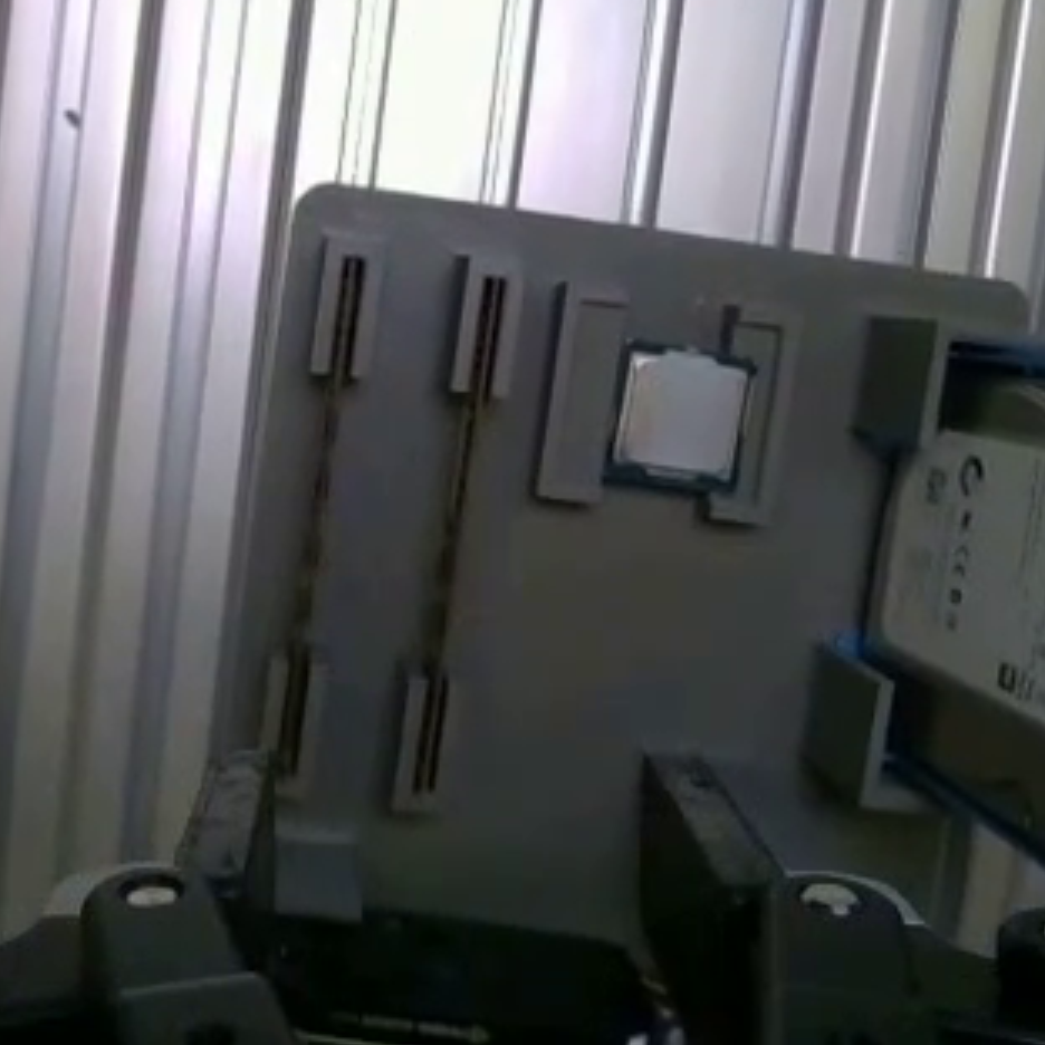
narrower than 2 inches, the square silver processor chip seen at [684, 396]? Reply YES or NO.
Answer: YES.
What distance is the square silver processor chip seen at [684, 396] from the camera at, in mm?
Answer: Around 348 millimeters.
